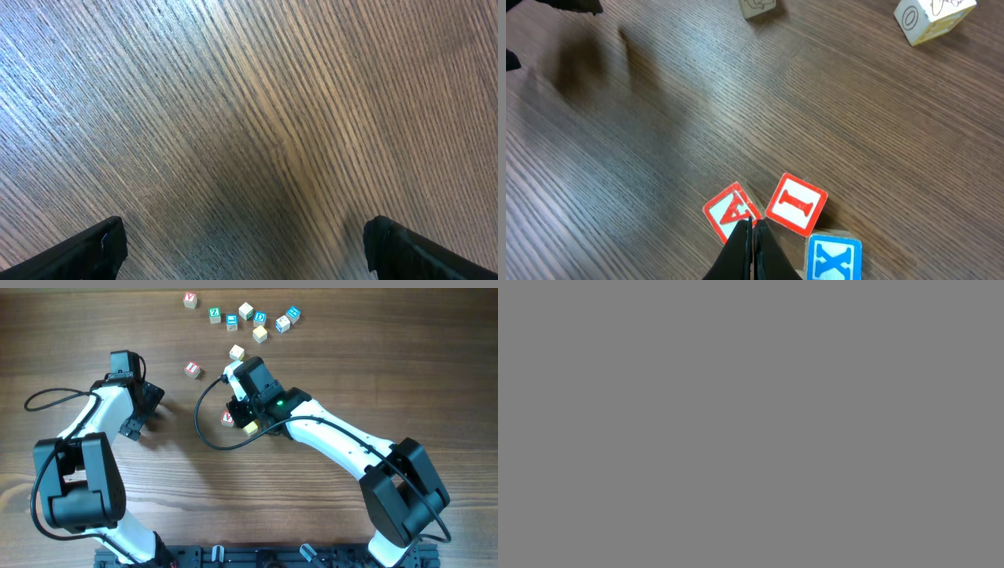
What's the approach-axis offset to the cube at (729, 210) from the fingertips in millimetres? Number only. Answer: 54
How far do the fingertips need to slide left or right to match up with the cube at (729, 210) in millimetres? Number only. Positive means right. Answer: -15
